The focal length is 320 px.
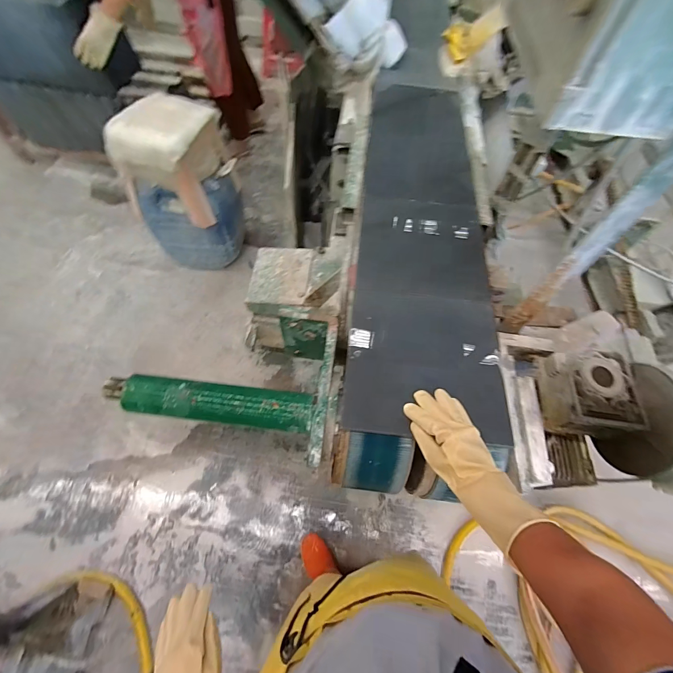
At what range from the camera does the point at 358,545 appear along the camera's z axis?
112.5 centimetres

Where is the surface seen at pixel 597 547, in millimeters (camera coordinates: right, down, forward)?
(900, 729, 1114)

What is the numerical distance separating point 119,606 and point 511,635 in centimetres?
123.8

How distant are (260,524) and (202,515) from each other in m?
0.207

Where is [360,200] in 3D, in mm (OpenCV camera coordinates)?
(63, -351, 836)

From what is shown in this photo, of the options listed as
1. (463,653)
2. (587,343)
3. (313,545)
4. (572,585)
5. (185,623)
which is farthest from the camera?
(313,545)

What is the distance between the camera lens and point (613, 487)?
1.428 m

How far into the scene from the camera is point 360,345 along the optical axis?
0.643m

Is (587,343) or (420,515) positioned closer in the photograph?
(587,343)

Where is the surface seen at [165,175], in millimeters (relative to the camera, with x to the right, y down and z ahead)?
(-621, -581, 1168)

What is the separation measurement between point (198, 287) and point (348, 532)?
48.28 inches

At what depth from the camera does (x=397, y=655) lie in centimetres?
26.2

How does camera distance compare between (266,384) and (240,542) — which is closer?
(240,542)

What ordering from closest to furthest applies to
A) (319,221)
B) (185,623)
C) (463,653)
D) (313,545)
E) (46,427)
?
(463,653) < (185,623) < (313,545) < (46,427) < (319,221)

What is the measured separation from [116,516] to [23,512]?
0.302 meters

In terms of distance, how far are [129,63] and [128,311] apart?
3.851ft

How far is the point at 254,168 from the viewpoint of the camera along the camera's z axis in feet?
6.813

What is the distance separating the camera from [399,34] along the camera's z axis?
113.6 centimetres

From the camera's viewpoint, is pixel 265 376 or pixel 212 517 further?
pixel 265 376

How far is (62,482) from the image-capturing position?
113.9cm

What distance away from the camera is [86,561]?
105.0 centimetres

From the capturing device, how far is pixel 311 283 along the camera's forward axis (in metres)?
1.145

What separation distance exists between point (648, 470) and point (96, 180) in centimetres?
256.2
